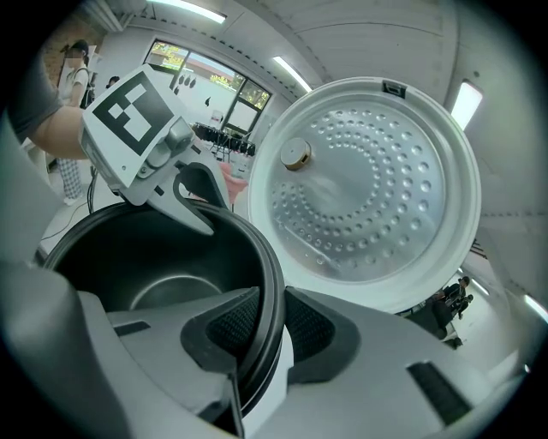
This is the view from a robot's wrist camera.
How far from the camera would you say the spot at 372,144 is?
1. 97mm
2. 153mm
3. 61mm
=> 1
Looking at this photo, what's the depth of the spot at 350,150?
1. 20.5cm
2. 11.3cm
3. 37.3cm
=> 2
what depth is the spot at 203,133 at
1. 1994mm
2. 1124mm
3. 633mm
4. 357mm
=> 1
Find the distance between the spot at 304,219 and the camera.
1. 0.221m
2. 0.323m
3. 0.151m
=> 3
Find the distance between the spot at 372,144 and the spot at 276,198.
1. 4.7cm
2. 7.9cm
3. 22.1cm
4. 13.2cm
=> 4
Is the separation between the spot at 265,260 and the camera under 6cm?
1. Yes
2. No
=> 2
